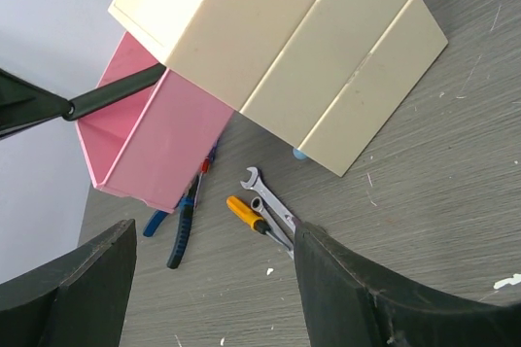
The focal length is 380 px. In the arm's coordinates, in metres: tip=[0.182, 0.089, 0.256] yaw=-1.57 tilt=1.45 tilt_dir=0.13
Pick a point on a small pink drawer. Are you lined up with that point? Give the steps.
Small pink drawer: at (148, 143)
Where the gripper would land if lowered straight down: (450, 315)
Gap right in the image ≈ -0.114 m
Gap up in the image ≈ 0.118 m
Image right, in the arm's axes = (cos(yaw), sin(yaw)) = (cos(-1.57), sin(-1.57)) = (0.001, -1.000)
Image up, in the arm's axes = (-sin(yaw), cos(yaw)) = (1.000, 0.001)
Move = gap right × image right + gap up × image up = -0.114 × (0.001, -1.000) + 0.118 × (1.000, 0.001) = (0.118, 0.114) m
Target = tip + move = (0.182, 0.089) + (0.118, 0.114) = (0.300, 0.203) m
Length of the move = √(0.118² + 0.114²) = 0.164 m
Lined up (within 0.02 m)? 0.164 ≥ 0.02, so no
